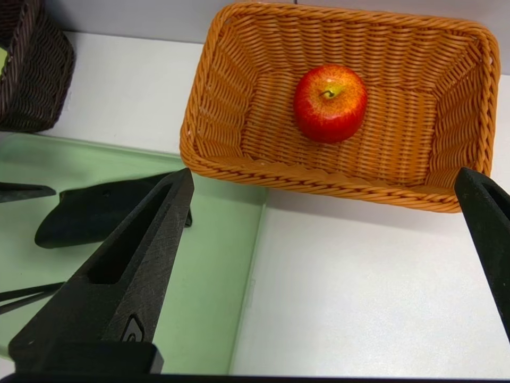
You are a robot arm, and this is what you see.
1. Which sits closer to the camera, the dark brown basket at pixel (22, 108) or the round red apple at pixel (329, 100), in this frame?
the round red apple
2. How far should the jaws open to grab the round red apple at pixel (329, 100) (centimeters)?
7.2 centimeters
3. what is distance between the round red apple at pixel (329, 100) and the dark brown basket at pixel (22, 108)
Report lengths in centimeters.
36.3 centimeters
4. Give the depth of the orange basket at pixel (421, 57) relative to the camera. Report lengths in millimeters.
371 millimeters
